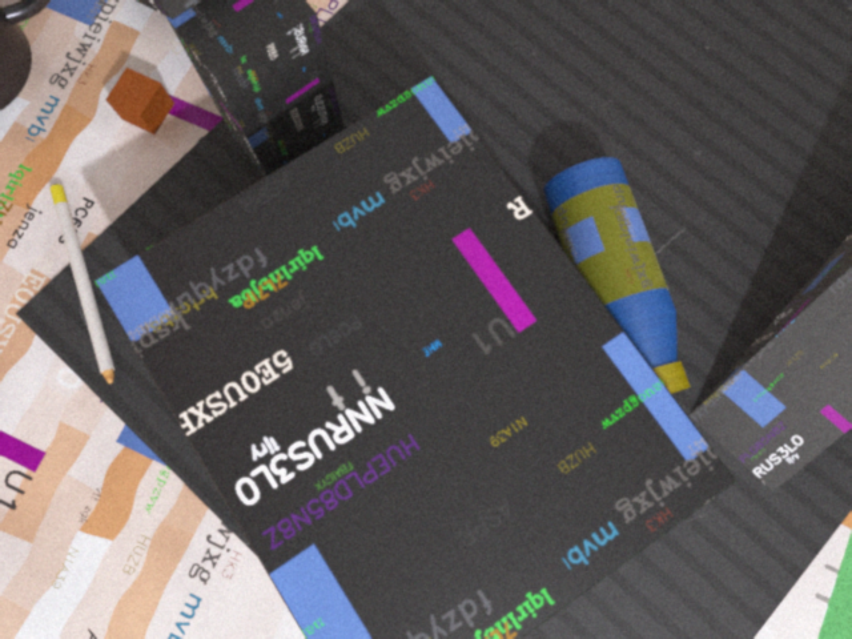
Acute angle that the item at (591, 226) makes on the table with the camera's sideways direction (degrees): 74°
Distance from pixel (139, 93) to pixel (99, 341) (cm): 14 centimeters
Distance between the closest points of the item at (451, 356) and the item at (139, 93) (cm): 11 centimeters
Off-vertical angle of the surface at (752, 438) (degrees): 57°
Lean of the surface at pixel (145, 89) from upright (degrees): 89°
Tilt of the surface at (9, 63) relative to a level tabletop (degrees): 90°
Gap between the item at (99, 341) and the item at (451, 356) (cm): 3 centimeters
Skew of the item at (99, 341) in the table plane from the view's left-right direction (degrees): 69°
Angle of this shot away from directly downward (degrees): 13°
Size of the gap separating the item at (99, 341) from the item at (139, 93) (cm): 5 centimeters
